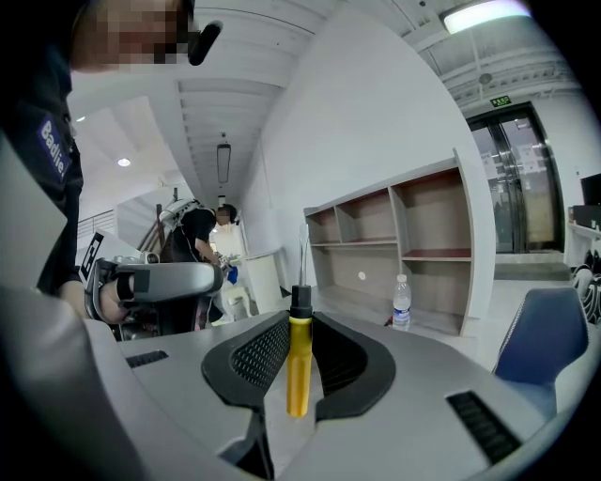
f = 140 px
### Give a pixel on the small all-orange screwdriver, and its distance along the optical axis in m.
not found

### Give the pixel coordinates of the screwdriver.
[299, 366]

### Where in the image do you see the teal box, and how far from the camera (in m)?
not in this picture

